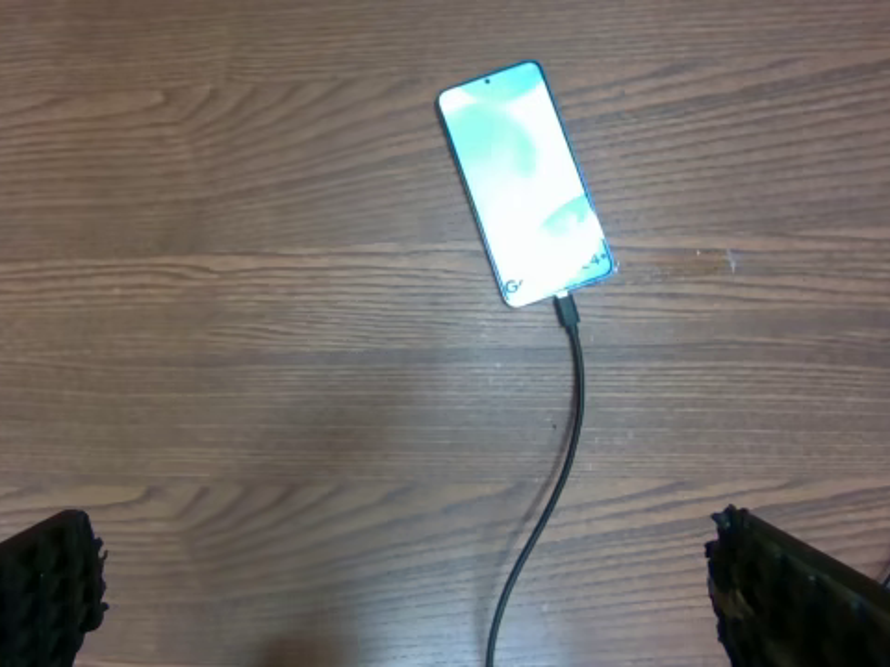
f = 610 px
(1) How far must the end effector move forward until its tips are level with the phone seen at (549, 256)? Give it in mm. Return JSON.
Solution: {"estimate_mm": 311}
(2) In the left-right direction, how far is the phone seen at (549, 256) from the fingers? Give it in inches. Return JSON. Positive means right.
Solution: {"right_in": 4.2}
